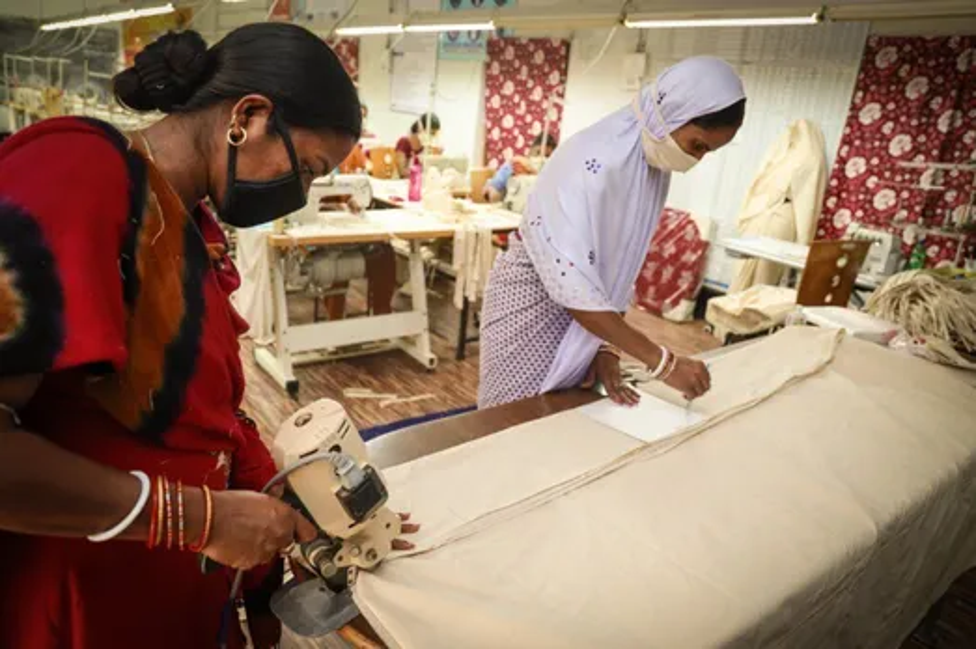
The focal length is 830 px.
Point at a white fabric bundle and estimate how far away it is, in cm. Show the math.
Location: (473, 262)
Opposite edges: (461, 306), (476, 226)
Span in pixels = sqrt((476 - 461)^2 + (306 - 226)^2) = 81 px
True span ≈ 37.7 cm
Distance = focal length * true span / span in pixels = 830 * 37.7 / 81 = 386.3 cm
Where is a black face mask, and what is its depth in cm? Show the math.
Location: (262, 193)
Opposite edges: (234, 226), (293, 146)
Span in pixels = sqrt((293 - 234)^2 + (226 - 146)^2) = 99 px
True span ≈ 13.0 cm
Distance = focal length * true span / span in pixels = 830 * 13.0 / 99 = 109.0 cm
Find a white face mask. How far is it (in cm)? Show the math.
Location: (665, 146)
Opposite edges: (635, 97), (680, 172)
Span in pixels = sqrt((680 - 635)^2 + (172 - 97)^2) = 87 px
True span ≈ 17.7 cm
Distance = focal length * true span / span in pixels = 830 * 17.7 / 87 = 168.9 cm
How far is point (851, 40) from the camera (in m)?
4.212
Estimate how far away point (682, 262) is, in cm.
514.6
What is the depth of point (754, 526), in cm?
133.4
